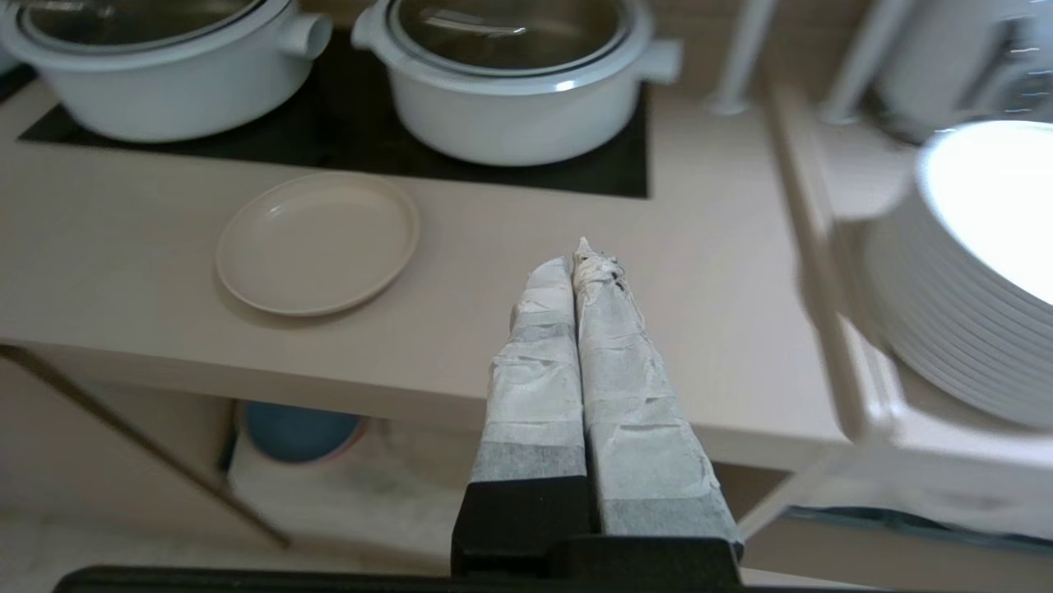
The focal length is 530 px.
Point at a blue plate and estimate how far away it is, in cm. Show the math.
Position in the image: (298, 433)
Endpoints: (245, 428), (345, 441)
Size in the image = sqrt((345 - 245)**2 + (441 - 428)**2) = 101 px
True size ~ 16.5 cm
Depth = focal length * true size / size in the image = 530 * 16.5 / 101 = 86.6 cm
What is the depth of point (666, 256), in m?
0.542
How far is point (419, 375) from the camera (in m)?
0.457
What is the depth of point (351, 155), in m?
0.636
